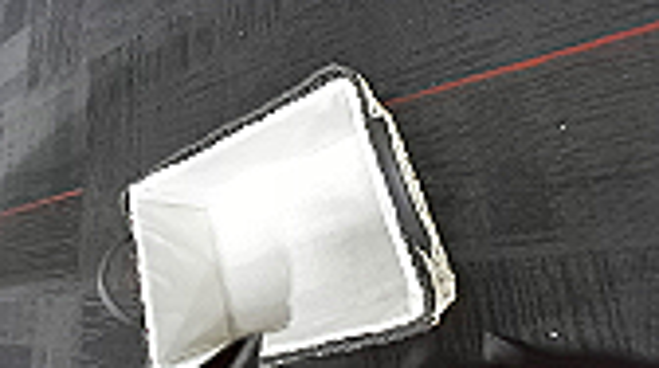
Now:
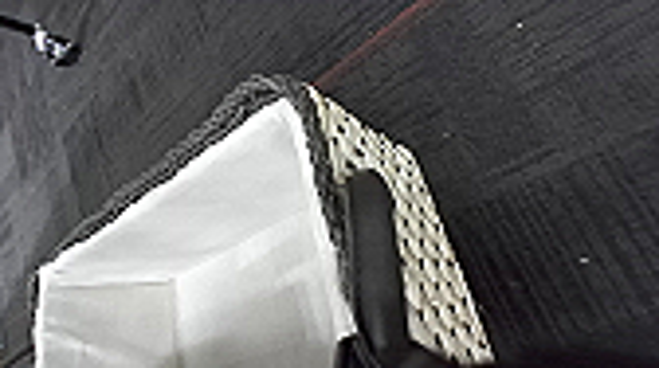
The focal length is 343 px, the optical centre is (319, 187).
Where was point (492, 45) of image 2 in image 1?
[536, 134]
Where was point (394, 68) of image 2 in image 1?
[444, 121]
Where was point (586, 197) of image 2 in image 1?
[571, 284]
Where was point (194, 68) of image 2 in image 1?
[253, 49]
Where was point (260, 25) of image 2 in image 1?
[333, 36]
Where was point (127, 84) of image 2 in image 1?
[178, 37]
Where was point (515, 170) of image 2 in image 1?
[522, 243]
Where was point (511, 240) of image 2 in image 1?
[500, 299]
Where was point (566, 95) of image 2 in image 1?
[582, 198]
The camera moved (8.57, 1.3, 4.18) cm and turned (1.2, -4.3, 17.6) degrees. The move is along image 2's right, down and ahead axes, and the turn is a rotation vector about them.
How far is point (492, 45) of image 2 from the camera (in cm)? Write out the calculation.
In image 1: (536, 134)
Lens distortion: small
Corrected for the turn = (536, 134) rotated by (-1.2, 4.3, -17.6) degrees = (545, 69)
Shift in x = 545 − 492 = 53 px
Pixels from centre = 545 − 319 = 226 px
Depth = (focal length × move right − pixels from centre × move ahead) / shift = (343 × 8.57 − 226 × 4.18) / 53 = (2939.51 − 944.68) / 53 = 1994.83 / 53 = 37.6 cm
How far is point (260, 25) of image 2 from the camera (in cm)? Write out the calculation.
In image 1: (333, 36)
Lens distortion: small
Corrected for the turn = (333, 36) rotated by (-1.2, 4.3, -17.6) degrees = (313, 43)
Shift in x = 313 − 260 = 53 px
Pixels from centre = 313 − 319 = -6 px
Depth = (focal length × move right − pixels from centre × move ahead) / shift = (343 × 8.57 − (-6) × 4.18) / 53 = (2939.51 − (-25.08)) / 53 = 2964.59 / 53 = 55.9 cm
